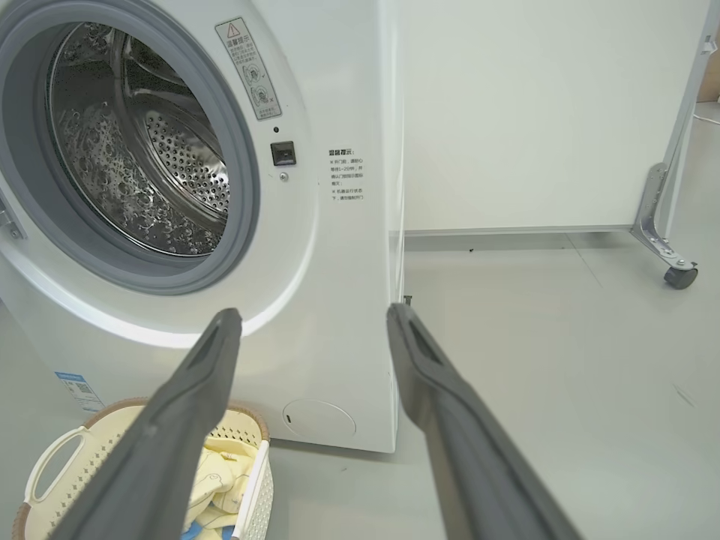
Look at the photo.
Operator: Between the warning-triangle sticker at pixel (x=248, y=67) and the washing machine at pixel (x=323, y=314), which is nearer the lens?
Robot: Of the washing machine at pixel (x=323, y=314) and the warning-triangle sticker at pixel (x=248, y=67), the shallower in depth is the warning-triangle sticker.
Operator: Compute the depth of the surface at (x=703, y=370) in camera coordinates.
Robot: The z-distance from the camera to the surface at (x=703, y=370) is 66.7 cm.
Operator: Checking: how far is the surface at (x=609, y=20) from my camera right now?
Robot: The distance from the camera to the surface at (x=609, y=20) is 72.3 cm.
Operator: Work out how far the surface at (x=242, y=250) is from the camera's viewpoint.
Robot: The image puts the surface at (x=242, y=250) at a depth of 39.3 cm.
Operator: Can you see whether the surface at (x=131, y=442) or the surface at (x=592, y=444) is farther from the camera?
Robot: Measured from the camera, the farther of the surface at (x=131, y=442) and the surface at (x=592, y=444) is the surface at (x=592, y=444).
